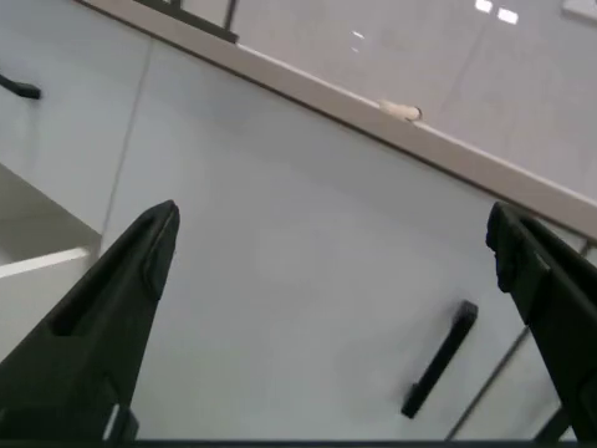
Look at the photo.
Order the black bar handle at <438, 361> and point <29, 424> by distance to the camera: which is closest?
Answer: point <29, 424>
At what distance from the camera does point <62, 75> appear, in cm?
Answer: about 42.9cm
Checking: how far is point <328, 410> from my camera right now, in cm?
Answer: about 35.9cm
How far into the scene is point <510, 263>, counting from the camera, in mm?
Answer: about 112mm
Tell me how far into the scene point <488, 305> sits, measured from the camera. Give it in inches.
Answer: about 11.3in
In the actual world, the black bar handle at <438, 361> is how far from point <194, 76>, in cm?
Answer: about 30.1cm
